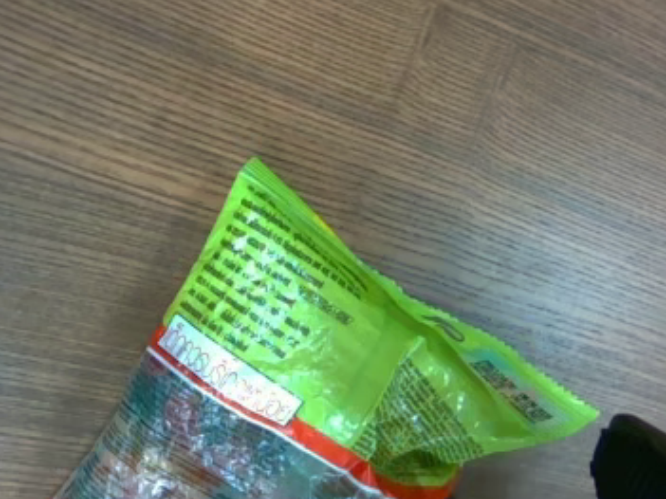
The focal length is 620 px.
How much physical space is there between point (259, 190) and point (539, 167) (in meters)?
0.12

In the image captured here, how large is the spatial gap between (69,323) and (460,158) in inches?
6.01

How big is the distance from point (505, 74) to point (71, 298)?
176 mm

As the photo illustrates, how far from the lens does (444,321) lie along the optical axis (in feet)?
0.67

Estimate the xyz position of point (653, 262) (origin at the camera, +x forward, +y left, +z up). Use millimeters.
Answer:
(279, -140, -6)

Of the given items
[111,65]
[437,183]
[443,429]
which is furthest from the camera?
[437,183]

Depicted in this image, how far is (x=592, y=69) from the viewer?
247 mm

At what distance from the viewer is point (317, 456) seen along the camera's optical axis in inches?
7.63

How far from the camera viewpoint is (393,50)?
0.22m

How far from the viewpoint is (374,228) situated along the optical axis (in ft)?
0.76

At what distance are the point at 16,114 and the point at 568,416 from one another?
203 millimetres

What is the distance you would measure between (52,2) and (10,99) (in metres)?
0.03

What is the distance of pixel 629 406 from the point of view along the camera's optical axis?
0.961 ft

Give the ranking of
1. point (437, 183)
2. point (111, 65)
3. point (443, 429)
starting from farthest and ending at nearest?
point (437, 183) > point (443, 429) > point (111, 65)

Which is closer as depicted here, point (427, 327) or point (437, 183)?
point (427, 327)

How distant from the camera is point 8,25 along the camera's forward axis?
17.7 centimetres

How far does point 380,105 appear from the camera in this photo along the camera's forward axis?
0.22m

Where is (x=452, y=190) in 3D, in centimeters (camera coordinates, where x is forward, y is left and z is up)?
(23.8, -4.5, 2.3)

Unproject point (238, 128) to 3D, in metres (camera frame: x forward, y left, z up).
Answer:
(0.206, 0.032, 0.041)

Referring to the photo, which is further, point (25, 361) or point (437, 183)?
point (437, 183)

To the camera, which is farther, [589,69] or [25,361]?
[589,69]

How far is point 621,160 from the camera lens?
26.1 cm
